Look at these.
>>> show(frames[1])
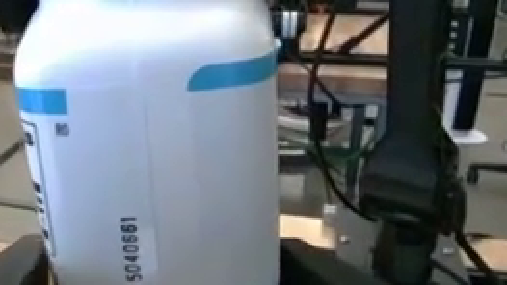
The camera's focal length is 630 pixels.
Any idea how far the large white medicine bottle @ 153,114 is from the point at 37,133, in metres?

0.018

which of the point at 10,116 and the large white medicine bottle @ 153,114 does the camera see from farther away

point at 10,116

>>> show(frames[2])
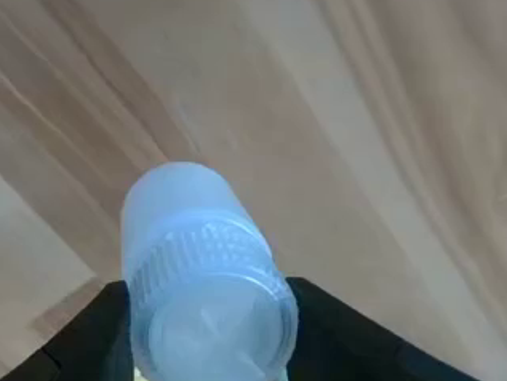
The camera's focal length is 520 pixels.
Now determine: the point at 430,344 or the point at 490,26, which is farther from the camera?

point at 430,344

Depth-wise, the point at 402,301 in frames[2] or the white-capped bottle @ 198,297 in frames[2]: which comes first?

white-capped bottle @ 198,297 in frames[2]

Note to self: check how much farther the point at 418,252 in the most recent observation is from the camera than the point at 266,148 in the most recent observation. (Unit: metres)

0.027

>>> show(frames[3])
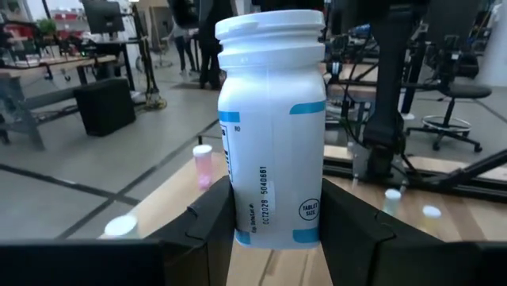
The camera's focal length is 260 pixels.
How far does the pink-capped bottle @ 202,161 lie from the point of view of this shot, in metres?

0.368

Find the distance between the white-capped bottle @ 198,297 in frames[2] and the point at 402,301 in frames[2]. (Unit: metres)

0.135

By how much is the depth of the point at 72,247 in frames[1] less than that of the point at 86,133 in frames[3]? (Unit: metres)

3.065

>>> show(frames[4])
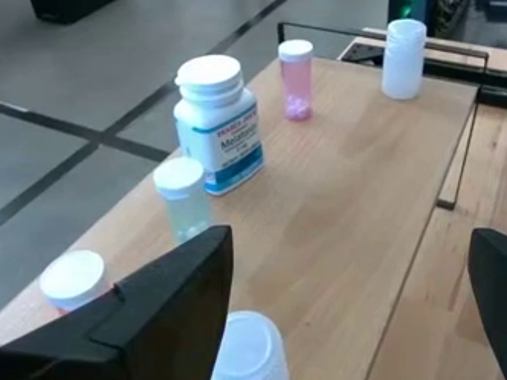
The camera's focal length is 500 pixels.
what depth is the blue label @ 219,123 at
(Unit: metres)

0.313

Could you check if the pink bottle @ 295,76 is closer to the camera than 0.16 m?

No

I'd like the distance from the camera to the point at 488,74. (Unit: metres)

0.681

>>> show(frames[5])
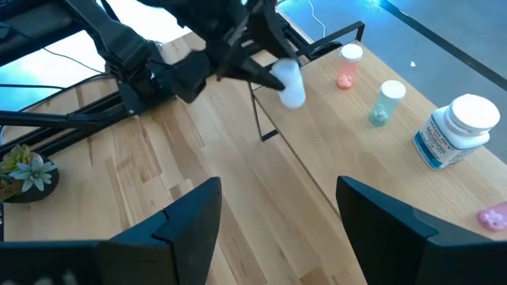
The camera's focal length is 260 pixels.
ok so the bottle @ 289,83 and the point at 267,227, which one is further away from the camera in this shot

point at 267,227

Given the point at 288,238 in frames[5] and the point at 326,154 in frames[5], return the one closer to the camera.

point at 326,154 in frames[5]

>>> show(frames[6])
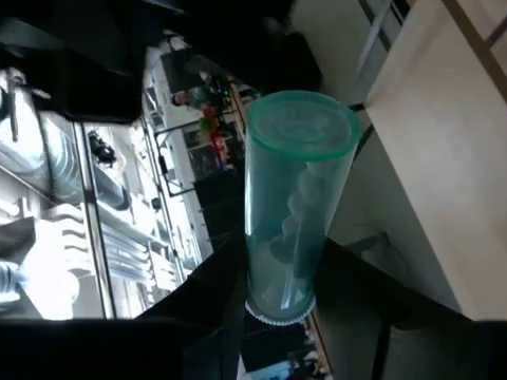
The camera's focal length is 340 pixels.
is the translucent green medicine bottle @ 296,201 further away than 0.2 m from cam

No

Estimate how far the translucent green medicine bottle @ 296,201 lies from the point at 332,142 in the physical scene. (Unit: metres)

0.015

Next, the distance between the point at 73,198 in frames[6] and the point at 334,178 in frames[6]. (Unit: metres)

3.910

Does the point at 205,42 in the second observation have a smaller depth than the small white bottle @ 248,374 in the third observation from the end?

Yes

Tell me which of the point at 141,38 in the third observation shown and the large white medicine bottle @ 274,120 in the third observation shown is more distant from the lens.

point at 141,38 in the third observation shown

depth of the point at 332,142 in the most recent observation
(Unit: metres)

0.072

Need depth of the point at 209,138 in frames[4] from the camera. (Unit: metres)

0.315

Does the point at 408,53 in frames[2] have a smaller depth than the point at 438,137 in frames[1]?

Yes

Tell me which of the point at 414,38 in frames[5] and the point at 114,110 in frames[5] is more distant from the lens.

point at 414,38 in frames[5]

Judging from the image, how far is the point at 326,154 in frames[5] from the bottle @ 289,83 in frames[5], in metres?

0.101

